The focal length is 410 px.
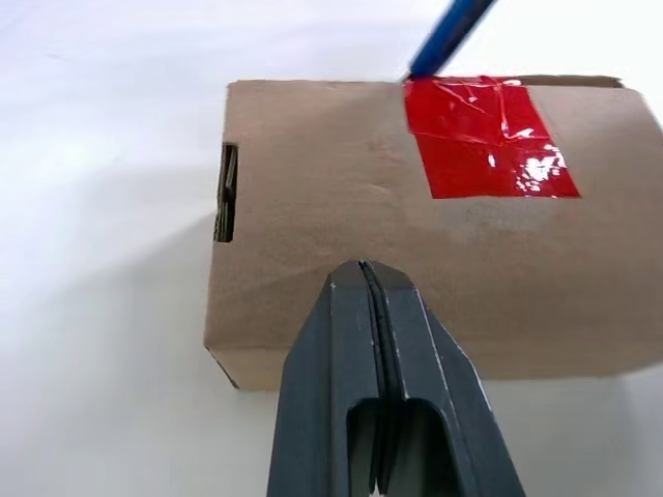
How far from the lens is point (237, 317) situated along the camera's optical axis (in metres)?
0.095

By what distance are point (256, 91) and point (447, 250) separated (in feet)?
0.255

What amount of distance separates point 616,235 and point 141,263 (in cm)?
16.0

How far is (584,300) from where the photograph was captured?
97 millimetres

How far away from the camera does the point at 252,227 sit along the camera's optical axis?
10.5 centimetres

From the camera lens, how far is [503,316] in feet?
0.311

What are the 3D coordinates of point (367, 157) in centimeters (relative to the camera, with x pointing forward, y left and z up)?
(11.7, -1.0, 2.6)

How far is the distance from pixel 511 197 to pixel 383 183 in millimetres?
35

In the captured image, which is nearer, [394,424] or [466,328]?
[394,424]

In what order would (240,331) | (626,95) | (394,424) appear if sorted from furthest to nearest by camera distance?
(626,95)
(240,331)
(394,424)

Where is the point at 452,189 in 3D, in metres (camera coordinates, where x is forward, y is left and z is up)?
(0.112, -0.033, 0.016)

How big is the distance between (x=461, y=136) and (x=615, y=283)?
0.057 metres

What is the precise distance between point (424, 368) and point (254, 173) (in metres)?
0.075

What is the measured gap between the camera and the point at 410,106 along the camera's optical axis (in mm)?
127

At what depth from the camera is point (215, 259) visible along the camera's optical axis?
0.332 ft

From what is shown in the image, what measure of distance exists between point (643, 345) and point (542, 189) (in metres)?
0.045

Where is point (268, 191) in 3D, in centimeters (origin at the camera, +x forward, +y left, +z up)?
(11.1, 1.7, 1.6)

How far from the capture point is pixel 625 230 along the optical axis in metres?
0.106

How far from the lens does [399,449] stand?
61 mm

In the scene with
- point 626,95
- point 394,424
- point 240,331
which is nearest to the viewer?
point 394,424

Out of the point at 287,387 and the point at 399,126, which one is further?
the point at 399,126

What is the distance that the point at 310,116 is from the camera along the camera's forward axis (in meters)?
0.124
